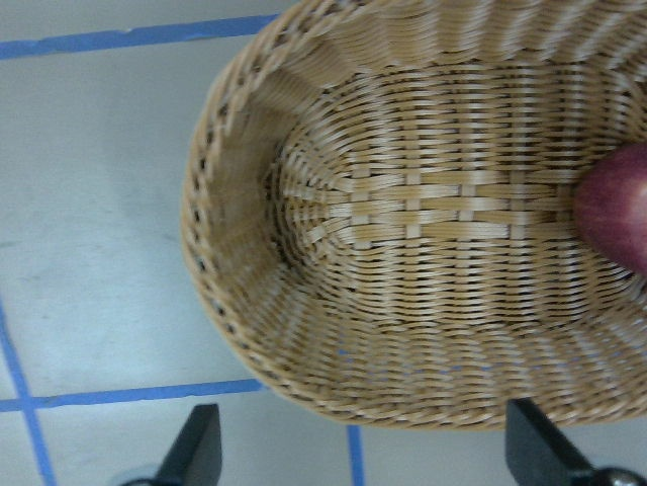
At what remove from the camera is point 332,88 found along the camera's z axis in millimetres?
281

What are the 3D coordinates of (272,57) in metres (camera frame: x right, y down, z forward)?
(-0.025, -0.088, 0.222)

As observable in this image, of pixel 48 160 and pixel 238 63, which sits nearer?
pixel 238 63

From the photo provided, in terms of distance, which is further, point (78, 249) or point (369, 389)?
point (78, 249)

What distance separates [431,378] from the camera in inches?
11.61

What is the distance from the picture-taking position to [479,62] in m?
0.284

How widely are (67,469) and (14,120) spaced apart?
0.259 metres

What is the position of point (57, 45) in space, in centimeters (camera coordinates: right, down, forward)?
(-16.2, -12.0, 28.3)

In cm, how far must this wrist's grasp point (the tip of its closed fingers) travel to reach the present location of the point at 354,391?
12.3

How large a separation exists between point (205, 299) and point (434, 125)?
6.72 inches

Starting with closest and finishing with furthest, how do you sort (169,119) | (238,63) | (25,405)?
1. (238,63)
2. (169,119)
3. (25,405)

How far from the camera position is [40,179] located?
0.303m

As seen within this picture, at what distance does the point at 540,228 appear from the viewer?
308 mm

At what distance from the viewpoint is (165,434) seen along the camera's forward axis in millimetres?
352

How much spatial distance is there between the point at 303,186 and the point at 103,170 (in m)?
0.129

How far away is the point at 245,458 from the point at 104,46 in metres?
0.301

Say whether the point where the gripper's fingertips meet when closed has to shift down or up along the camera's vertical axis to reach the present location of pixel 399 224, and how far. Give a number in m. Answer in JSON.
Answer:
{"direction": "up", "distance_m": 0.070}

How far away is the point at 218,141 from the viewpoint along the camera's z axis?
0.755ft

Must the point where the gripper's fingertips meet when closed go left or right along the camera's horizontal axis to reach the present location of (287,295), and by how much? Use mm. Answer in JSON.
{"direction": "left", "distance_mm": 36}

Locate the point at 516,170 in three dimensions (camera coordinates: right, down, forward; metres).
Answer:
(0.121, -0.046, 0.298)

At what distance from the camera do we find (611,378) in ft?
0.973

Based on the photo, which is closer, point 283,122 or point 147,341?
point 283,122

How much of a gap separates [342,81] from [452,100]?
0.226 feet

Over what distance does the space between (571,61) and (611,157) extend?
6.3 centimetres

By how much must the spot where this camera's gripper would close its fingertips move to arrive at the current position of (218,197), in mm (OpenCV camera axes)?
(-68, -81, 88)

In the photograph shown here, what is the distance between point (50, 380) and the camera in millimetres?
340

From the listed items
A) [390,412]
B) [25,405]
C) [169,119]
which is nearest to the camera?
[390,412]
